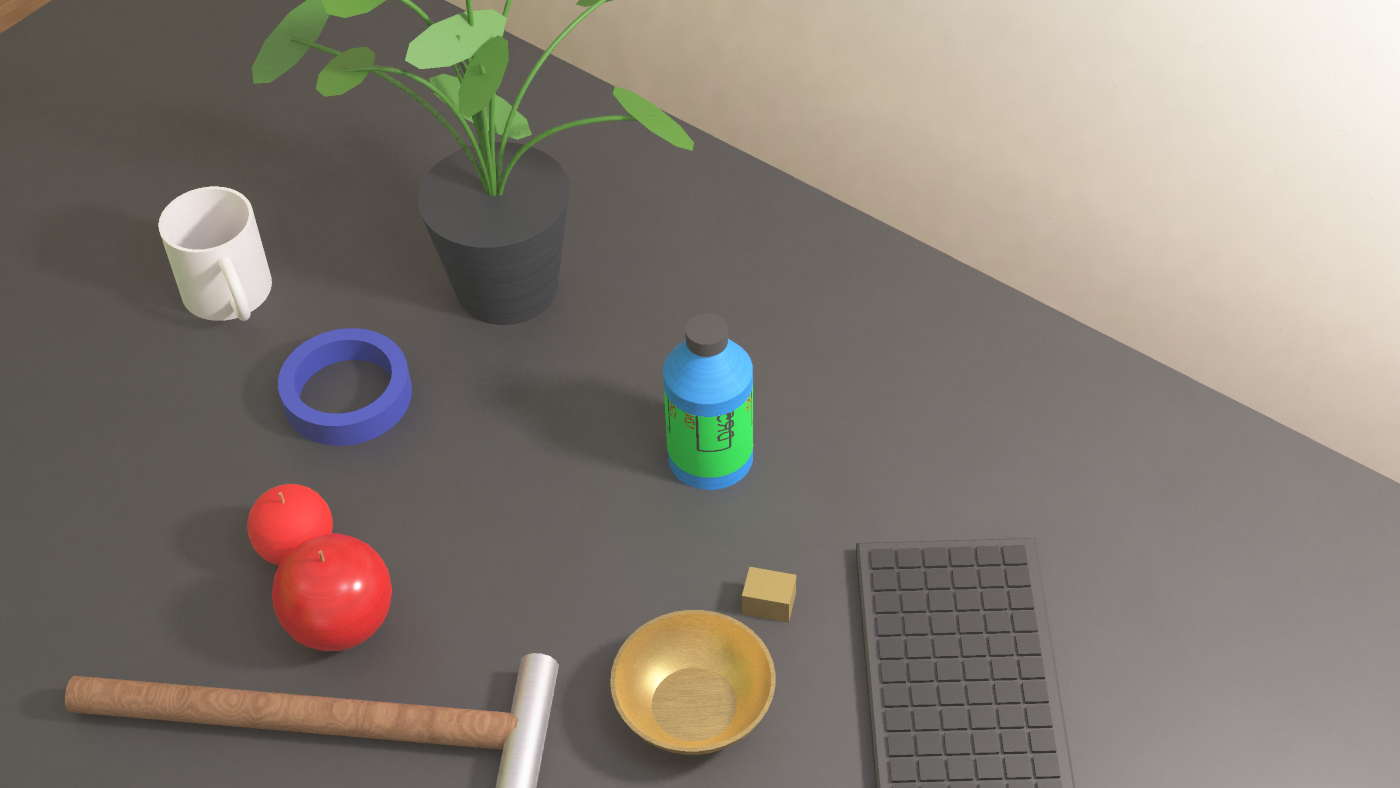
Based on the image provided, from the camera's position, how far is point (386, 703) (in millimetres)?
1319

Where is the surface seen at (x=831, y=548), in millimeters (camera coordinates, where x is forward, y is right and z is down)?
(1422, 96, 113)

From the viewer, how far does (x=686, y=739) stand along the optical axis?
4.323 feet

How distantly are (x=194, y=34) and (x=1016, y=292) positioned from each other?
0.810m

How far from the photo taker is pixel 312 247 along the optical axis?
163.6cm

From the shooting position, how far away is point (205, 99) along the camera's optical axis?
5.779 feet

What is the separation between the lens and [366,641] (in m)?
1.380

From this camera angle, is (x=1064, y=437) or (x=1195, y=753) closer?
(x=1195, y=753)

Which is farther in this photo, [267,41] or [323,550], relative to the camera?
[267,41]

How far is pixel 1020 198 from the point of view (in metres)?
1.768

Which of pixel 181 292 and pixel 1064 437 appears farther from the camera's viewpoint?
pixel 181 292

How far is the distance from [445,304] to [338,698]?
15.24 inches

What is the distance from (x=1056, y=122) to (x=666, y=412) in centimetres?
48.5

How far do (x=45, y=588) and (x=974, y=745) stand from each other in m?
0.677

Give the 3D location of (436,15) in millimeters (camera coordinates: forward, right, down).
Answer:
(1831, -248, -356)

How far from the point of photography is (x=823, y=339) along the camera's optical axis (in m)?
1.555

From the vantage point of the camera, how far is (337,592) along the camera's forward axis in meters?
1.323
